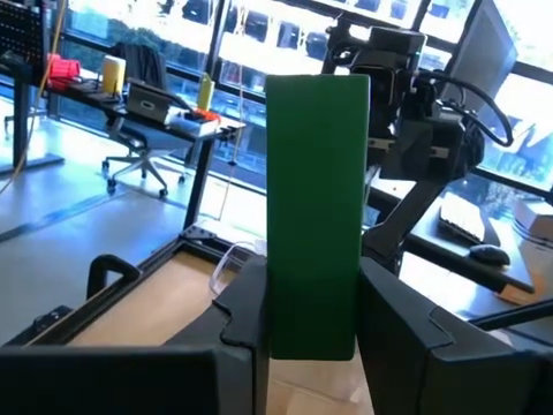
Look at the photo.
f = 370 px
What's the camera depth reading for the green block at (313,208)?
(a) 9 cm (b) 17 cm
a
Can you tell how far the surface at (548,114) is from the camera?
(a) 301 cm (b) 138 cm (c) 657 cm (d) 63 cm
a
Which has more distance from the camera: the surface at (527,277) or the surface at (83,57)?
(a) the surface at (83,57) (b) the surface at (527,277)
a
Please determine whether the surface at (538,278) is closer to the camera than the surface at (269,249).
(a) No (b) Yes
a
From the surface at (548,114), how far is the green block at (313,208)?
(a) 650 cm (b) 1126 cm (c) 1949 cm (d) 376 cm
d
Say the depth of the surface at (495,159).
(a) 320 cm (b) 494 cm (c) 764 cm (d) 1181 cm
a
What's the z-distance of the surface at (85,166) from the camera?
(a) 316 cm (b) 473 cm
a
